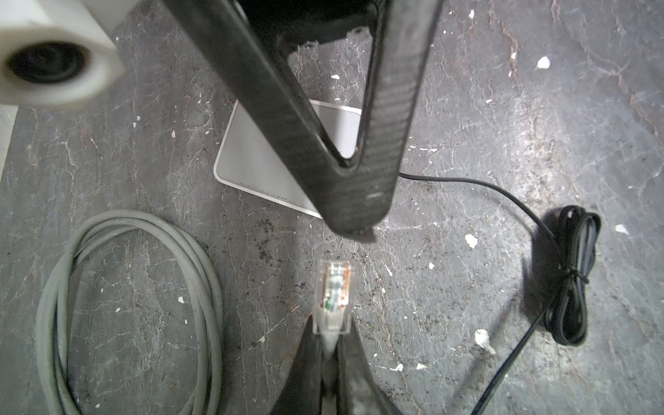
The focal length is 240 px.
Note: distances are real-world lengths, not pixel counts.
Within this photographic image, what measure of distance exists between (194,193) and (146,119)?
3.89 inches

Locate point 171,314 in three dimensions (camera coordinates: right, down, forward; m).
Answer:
(-0.131, 0.081, 0.195)

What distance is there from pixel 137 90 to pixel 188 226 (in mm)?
155

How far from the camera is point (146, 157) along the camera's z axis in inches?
8.71

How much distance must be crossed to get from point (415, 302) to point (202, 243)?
16.7cm

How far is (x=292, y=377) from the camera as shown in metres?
0.07

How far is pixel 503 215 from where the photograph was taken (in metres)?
0.14

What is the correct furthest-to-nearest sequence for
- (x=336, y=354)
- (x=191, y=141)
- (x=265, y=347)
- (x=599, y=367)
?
(x=191, y=141), (x=265, y=347), (x=599, y=367), (x=336, y=354)

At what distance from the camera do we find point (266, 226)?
18.1 centimetres

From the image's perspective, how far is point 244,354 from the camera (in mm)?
174

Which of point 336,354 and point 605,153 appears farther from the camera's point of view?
point 605,153

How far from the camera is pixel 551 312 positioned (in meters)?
0.12

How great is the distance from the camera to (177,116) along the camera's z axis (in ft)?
0.71

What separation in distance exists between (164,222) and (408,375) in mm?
216

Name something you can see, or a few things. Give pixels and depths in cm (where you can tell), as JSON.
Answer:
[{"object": "plug", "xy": [331, 293]}, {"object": "switch", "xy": [257, 161]}, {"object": "grey cable", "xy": [134, 306]}, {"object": "table", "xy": [504, 106], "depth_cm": 14.7}]

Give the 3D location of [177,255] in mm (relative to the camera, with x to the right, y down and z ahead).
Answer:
(-130, 37, 198)

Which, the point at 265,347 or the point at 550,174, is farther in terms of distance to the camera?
the point at 265,347

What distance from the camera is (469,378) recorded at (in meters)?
0.14
